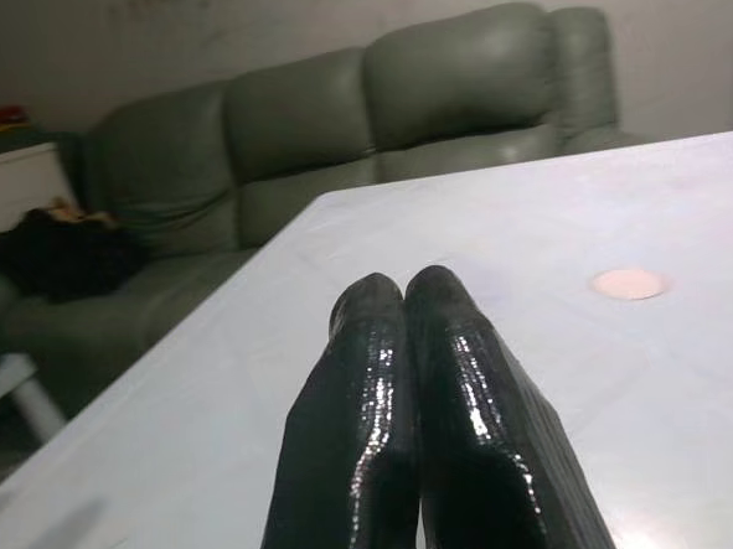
> I'd like the distance from the camera to the pale disc seen at (628, 281). Report lengths in centimetres. Use a full sentence.
The pale disc seen at (628, 281) has a depth from the camera of 36.9 cm.
> Camera distance of the spot at (279, 352) in centimetres? Use a full sentence.
Seen from the camera, the spot at (279, 352) lies at a depth of 38.0 cm.
> Depth to the spot at (655, 407), please. Report lengths in centimetres. Use a full sentence.
From where the picture was taken, the spot at (655, 407) is about 25.8 cm away.
> The spot at (700, 449) — depth in centimetres? Use a full sentence.
Looking through the camera, the spot at (700, 449) is about 23.0 cm away.
> The pale disc seen at (628, 281) is how far from the spot at (279, 352) in centimetres? Use a full sentence.
The pale disc seen at (628, 281) lies at a distance from the spot at (279, 352) of about 26.3 cm.
> Give me the depth of the spot at (155, 465). Report lengths in centimetres. Answer in a sentence.
The camera's distance to the spot at (155, 465) comes out to 29.4 cm.
